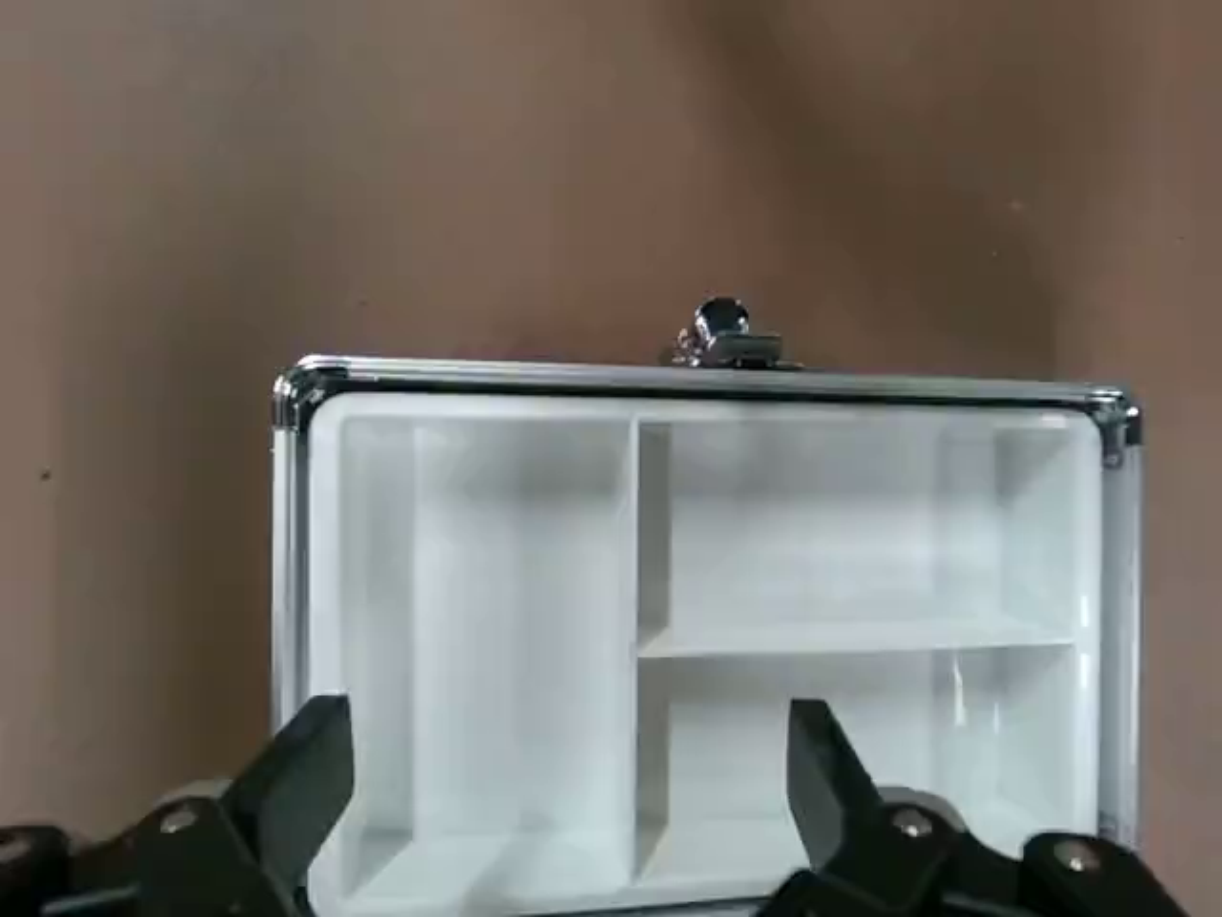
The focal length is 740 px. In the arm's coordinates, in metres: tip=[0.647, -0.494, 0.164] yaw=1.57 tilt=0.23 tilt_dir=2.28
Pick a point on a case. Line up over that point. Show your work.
Case: pixel (569, 581)
Spot straight below the gripper: (547, 632)
Gap right in the image ≈ 0.007 m
Gap up in the image ≈ 0.017 m
Image right, in the arm's axes = (cos(yaw), sin(yaw)) = (cos(1.57), sin(1.57)) = (0.001, 1.000)
Image up, in the arm's axes = (-sin(yaw), cos(yaw)) = (-1.000, 0.001)
Move = gap right · image right + gap up · image up = 0.007 · (0.001, 1.000) + 0.017 · (-1.000, 0.001) = (-0.017, 0.007) m
Goal = tip + move = (0.647, -0.494) + (-0.017, 0.007) = (0.630, -0.487) m
Length of the move = √((-0.017)² + 0.007²) = 0.018 m
Lined up to begin with (within 0.02 m)? 0.018 < 0.02, so yes
